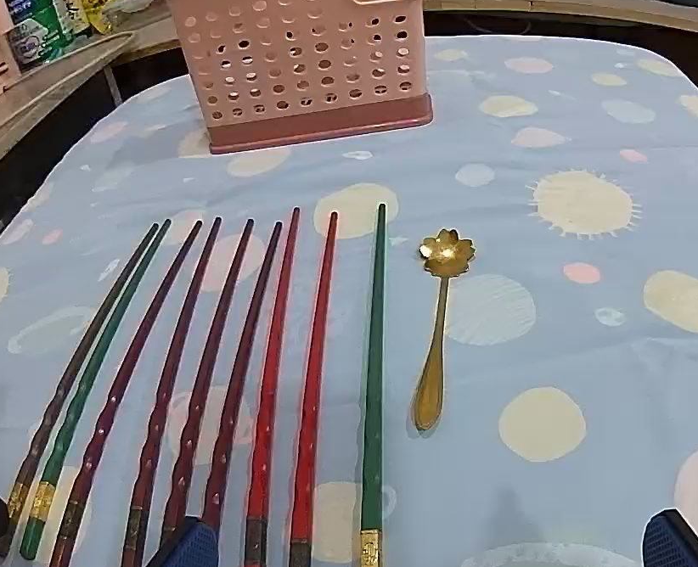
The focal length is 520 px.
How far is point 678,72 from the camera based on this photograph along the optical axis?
45.7 centimetres

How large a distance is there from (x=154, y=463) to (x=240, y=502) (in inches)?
1.98

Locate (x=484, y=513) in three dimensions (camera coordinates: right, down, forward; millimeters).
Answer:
(49, 84, 175)

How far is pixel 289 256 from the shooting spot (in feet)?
0.986

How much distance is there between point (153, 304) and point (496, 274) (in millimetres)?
196

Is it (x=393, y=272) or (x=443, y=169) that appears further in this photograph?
(x=443, y=169)

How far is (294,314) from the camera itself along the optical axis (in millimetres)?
269

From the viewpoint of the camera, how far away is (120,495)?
0.211m

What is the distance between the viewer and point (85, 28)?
93.5 cm

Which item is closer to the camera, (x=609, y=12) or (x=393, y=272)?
(x=393, y=272)

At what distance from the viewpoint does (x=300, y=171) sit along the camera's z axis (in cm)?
37.4

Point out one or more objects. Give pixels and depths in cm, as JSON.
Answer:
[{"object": "pink perforated cutlery holder", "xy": [303, 52], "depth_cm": 36.3}, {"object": "wooden counter", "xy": [599, 3], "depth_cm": 58.1}]

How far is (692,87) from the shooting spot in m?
0.427

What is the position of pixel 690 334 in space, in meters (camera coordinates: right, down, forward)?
(0.161, 0.019, 0.211)

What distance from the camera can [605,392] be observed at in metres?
0.200

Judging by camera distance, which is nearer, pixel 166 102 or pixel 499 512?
pixel 499 512

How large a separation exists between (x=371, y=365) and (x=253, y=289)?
9.1cm

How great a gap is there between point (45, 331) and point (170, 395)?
135 millimetres
